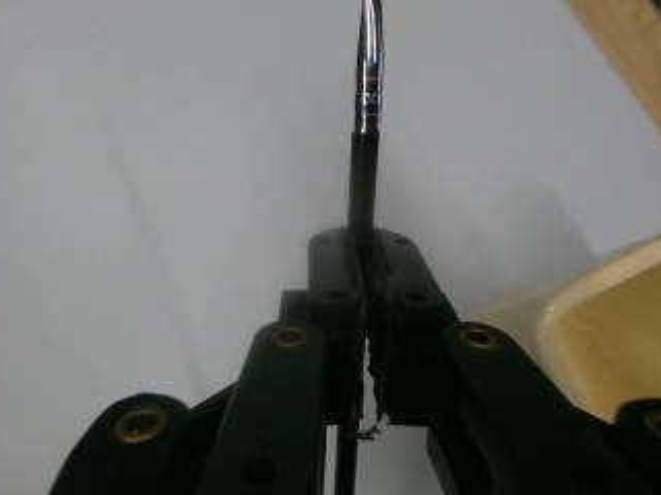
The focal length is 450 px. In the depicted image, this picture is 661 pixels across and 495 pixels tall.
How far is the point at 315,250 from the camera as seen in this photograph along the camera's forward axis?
0.097 meters

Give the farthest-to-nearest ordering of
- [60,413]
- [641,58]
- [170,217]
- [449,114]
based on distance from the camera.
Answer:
[641,58] > [449,114] > [170,217] > [60,413]

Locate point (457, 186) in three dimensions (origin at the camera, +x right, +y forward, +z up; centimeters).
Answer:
(7.2, 25.8, 3.5)

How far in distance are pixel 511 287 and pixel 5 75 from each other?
29.8 centimetres

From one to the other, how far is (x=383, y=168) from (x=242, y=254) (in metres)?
0.093

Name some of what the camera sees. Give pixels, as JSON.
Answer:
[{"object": "shiny chrome stem", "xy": [370, 93]}]

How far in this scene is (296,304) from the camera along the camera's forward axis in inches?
3.53

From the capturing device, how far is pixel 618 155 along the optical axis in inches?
11.15

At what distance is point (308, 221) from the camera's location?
0.238 meters

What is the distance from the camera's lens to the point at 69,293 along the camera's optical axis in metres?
0.208

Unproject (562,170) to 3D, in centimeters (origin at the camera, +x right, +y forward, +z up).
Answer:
(13.9, 27.3, 4.6)

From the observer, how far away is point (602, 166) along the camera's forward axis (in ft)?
0.914

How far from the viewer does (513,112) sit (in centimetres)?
28.1

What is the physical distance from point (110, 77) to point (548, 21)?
0.285 meters

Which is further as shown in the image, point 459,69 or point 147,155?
point 459,69

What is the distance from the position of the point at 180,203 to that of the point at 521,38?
245 mm

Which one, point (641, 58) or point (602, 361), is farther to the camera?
point (641, 58)

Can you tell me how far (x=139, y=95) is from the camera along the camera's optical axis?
0.245 metres
